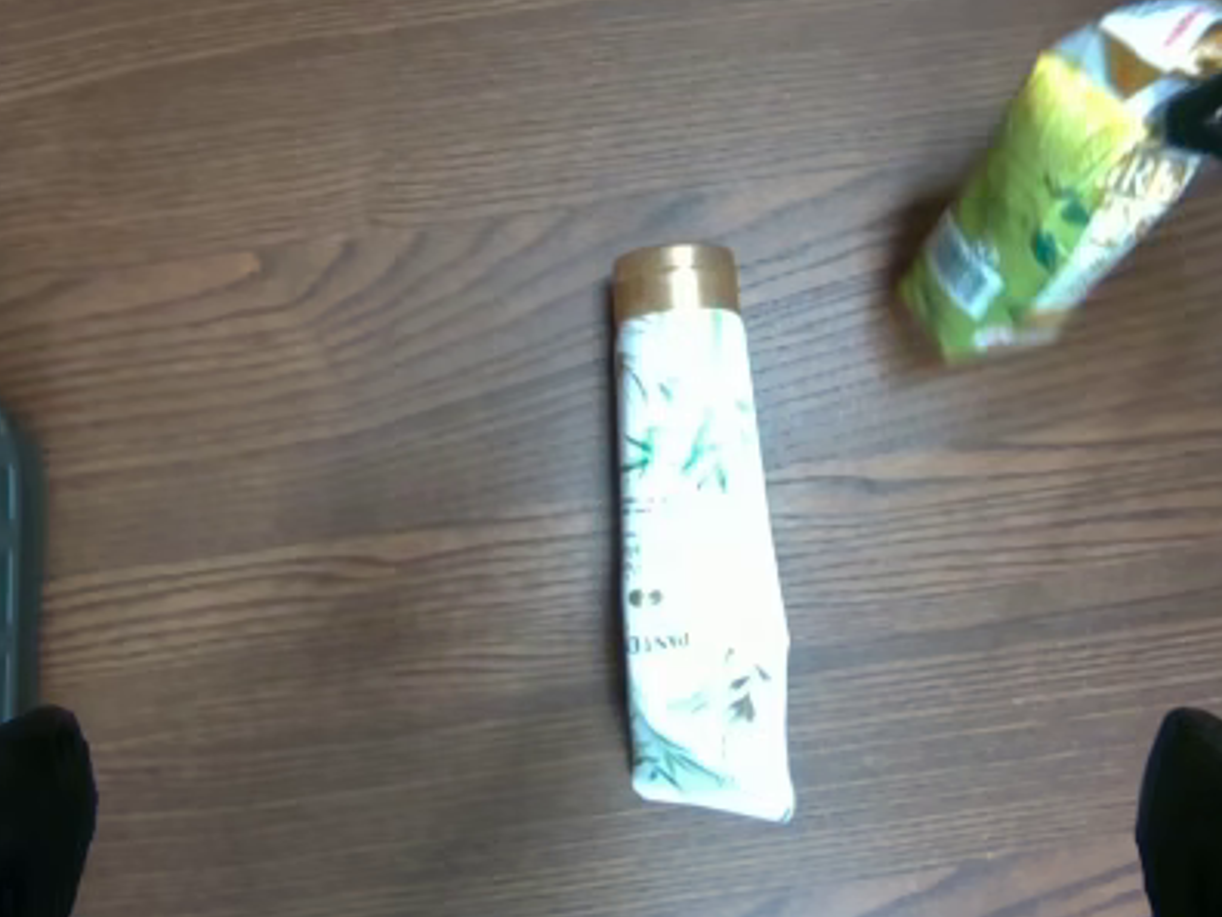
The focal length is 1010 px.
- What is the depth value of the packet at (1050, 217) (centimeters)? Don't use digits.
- Thirty-two centimetres.
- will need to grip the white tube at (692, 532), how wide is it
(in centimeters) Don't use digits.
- Six centimetres.
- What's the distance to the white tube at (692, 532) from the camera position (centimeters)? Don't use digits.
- Thirty-six centimetres.
